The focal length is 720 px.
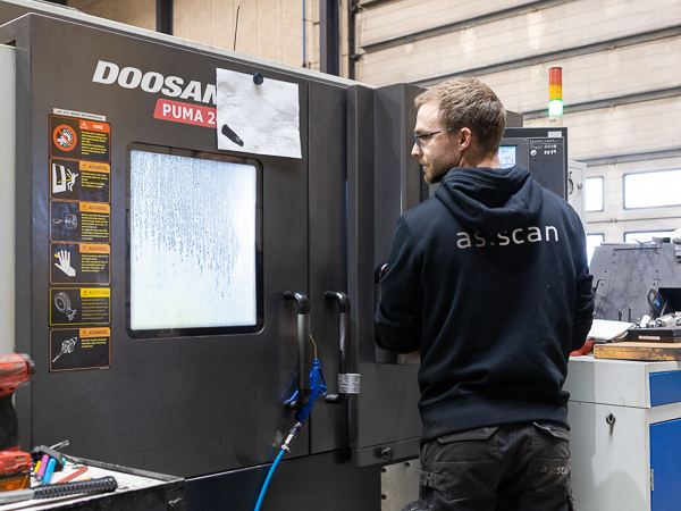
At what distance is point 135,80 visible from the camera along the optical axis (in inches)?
62.0

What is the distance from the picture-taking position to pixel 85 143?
1484 mm

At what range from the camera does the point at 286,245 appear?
186 cm

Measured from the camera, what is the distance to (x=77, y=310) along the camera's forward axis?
1.46m

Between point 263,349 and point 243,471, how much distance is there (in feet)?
0.98

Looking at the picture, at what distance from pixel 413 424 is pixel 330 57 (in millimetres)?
4385

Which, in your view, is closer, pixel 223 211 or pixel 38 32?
pixel 38 32

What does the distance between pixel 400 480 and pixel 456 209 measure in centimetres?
108

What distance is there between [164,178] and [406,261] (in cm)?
59

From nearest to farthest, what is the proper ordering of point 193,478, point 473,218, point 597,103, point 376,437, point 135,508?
1. point 135,508
2. point 473,218
3. point 193,478
4. point 376,437
5. point 597,103

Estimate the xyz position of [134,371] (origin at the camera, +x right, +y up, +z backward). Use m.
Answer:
(-0.44, -0.25, -1.56)

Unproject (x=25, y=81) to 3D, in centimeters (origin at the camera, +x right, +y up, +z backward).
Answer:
(-62, 34, -142)

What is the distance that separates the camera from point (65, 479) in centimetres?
114

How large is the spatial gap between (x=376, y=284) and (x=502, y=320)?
65 cm

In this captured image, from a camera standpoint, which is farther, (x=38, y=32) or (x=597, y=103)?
(x=597, y=103)

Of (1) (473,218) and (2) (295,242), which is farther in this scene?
(2) (295,242)

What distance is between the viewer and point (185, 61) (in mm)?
1670

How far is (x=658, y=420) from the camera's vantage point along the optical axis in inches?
77.5

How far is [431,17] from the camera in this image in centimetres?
548

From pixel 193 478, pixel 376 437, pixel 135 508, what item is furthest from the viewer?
pixel 376 437

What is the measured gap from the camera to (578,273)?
5.12 feet

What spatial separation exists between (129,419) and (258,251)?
505 mm

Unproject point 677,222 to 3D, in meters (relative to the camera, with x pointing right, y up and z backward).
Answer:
(2.08, 0.21, -4.46)
